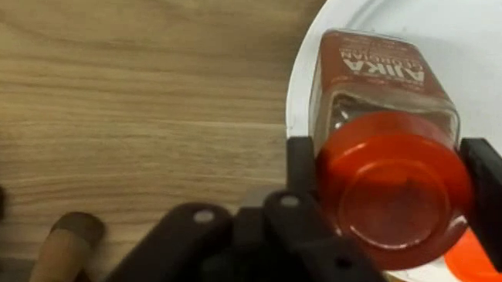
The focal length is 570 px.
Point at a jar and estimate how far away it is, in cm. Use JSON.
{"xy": [395, 185], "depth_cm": 14.7}
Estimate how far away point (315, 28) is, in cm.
28.6
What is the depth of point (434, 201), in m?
0.148
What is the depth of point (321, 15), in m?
0.282
